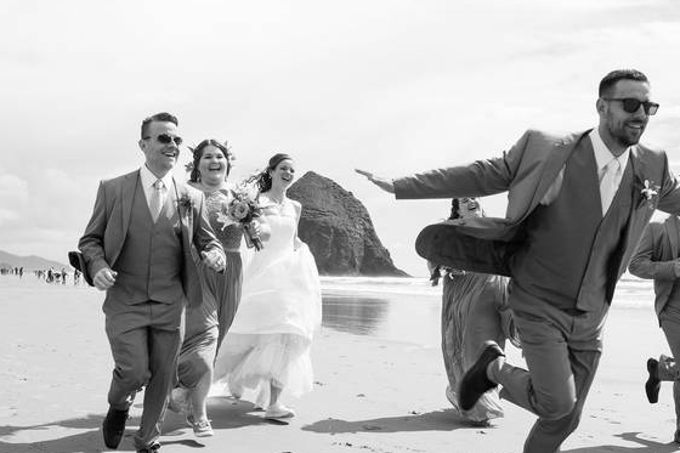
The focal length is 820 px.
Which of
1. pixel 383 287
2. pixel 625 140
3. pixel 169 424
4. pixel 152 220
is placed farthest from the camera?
pixel 383 287

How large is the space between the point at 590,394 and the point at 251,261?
14.1ft

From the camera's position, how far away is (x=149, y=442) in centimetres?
514

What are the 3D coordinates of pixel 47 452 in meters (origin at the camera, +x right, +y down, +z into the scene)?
(-2.00, 1.54, 5.53)

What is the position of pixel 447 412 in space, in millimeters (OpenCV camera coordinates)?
(1018, 1762, 7739)

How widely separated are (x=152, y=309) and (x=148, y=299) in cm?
7

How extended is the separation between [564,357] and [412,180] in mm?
1185

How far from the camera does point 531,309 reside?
4.26 m

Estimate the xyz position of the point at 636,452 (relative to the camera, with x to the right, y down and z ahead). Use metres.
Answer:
(2.28, 1.74, 6.29)

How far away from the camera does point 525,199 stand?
4177mm

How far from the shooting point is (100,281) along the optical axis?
4920 mm

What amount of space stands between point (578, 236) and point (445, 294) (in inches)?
150

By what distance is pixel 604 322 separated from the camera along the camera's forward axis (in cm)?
440

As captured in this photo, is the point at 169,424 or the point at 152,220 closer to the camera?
the point at 152,220

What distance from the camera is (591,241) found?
4171 mm

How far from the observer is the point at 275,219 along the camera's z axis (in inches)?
285

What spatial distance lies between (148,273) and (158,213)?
40 centimetres

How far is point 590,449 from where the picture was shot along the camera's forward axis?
20.6 ft

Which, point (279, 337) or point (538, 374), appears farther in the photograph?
point (279, 337)

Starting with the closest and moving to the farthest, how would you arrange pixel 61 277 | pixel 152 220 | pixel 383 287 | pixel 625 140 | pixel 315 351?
pixel 625 140 < pixel 152 220 < pixel 315 351 < pixel 383 287 < pixel 61 277

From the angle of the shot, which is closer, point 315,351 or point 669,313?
point 669,313

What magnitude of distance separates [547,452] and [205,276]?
334 centimetres

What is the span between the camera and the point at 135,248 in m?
5.24
